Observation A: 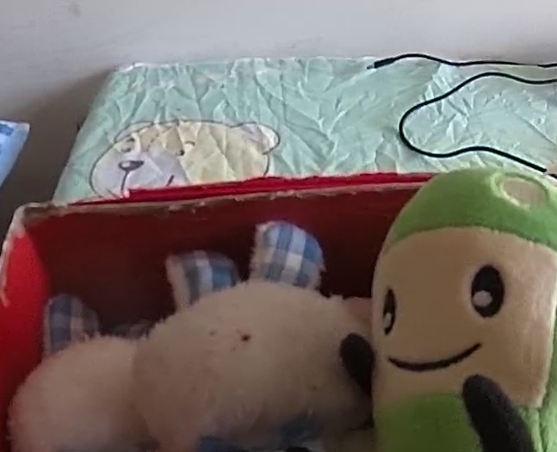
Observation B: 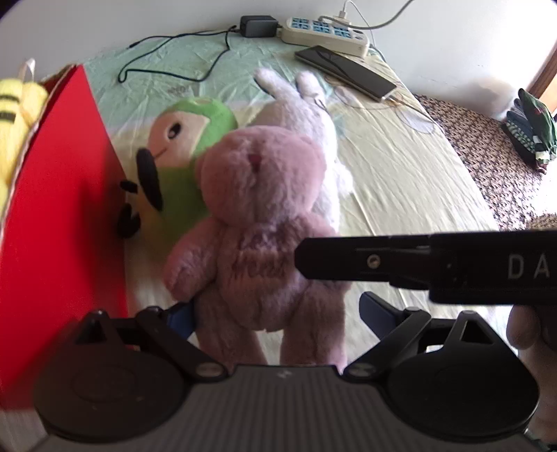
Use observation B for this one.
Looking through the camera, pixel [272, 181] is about 108 mm away.
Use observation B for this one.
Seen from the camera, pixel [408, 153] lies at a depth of 282 mm.
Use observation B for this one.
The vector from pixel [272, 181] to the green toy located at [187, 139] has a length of 83 mm.
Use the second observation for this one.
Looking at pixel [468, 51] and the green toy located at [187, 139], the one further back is pixel [468, 51].
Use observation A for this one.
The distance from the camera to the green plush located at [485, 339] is 161 mm.
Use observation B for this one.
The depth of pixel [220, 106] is 174 mm.
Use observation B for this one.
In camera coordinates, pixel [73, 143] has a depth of 105 mm.
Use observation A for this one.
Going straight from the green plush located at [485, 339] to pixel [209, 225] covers 150 mm.
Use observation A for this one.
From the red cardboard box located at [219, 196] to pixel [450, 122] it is 354 mm.
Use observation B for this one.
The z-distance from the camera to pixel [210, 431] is 38 mm.
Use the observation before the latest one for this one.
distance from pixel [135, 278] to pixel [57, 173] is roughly 499 mm
